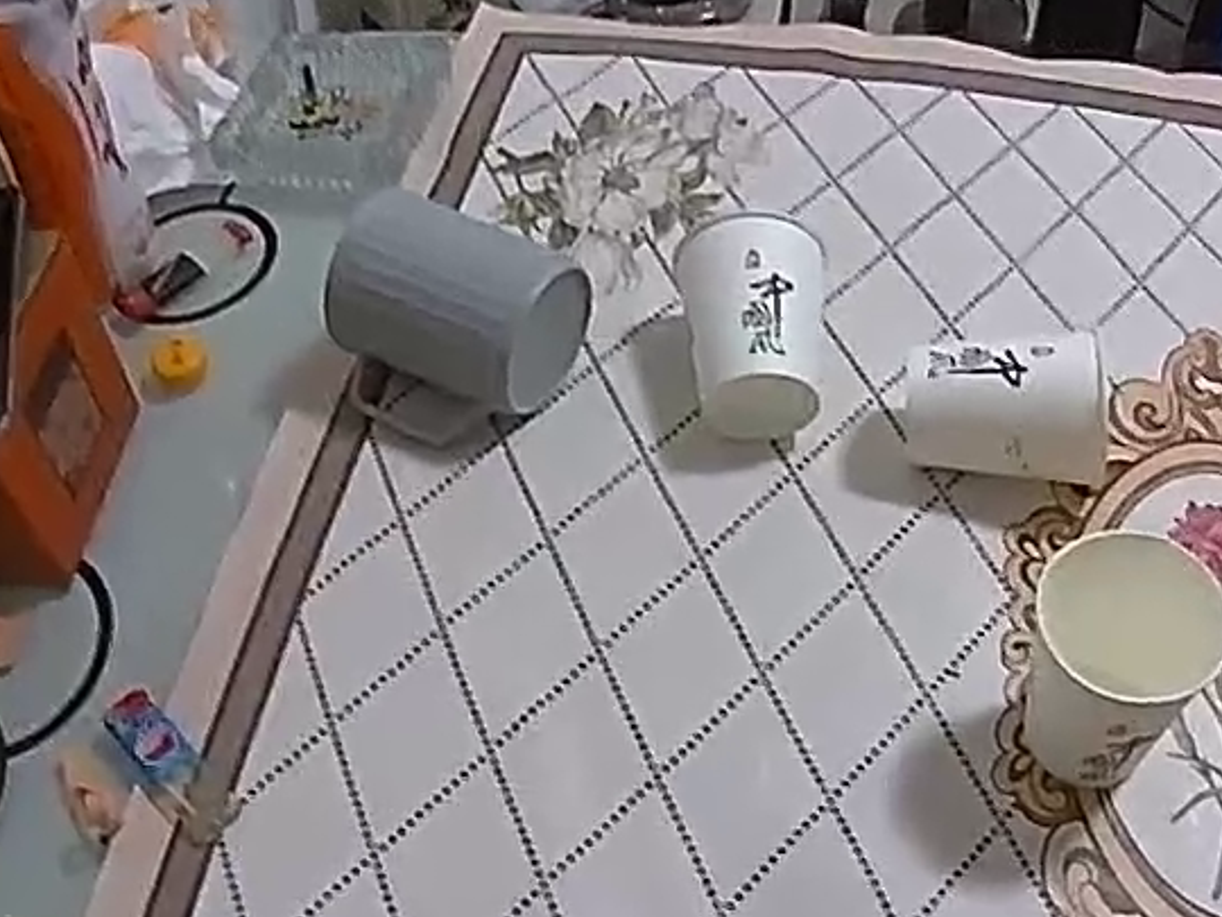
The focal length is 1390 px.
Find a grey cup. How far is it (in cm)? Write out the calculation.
Location: (446, 297)
Opposite edges: (333, 252), (575, 353)
Apparent span = √((575 - 333)² + (353 - 252)²) = 262 px
Actual span ≈ 12.2 cm
Depth = focal length · actual span / apparent span = 1390 · 12.2 / 262 = 64.7 cm
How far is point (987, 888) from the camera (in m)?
0.508
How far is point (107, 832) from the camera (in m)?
0.541
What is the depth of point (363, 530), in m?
0.628
